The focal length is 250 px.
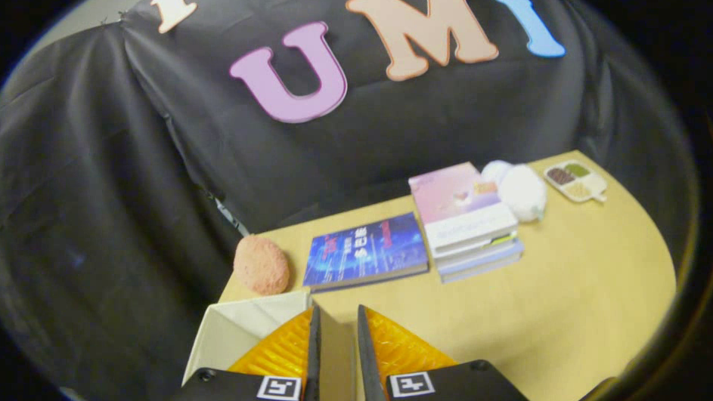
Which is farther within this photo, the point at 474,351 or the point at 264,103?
the point at 264,103

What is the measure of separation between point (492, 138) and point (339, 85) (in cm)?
49.8

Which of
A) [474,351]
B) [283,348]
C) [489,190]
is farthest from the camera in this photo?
[489,190]

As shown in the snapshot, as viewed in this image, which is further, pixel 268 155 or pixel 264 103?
pixel 268 155

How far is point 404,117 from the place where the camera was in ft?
2.238

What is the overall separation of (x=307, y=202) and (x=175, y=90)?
0.693 metres

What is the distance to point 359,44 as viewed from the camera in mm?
553

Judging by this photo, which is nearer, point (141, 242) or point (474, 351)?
point (474, 351)

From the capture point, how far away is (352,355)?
0.343 meters

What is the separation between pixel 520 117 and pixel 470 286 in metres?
0.628

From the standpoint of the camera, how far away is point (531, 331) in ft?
0.830

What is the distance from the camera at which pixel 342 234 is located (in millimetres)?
602

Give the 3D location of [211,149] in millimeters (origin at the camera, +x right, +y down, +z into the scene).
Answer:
(-495, -214, 737)

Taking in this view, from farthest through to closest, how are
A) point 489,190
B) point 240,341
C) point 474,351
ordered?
point 489,190, point 240,341, point 474,351

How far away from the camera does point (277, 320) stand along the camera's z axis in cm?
32.2

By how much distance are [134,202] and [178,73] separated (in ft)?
1.731

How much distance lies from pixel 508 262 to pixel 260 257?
0.525m

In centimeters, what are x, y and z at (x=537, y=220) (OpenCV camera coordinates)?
(40.6, 4.0, 44.4)

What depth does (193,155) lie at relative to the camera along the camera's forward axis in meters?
0.738

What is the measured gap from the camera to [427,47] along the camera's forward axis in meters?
0.537

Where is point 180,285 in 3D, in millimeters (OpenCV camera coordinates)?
(-553, 301, 593)

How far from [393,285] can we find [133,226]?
72.4cm

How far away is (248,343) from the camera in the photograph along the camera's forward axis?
34.5cm
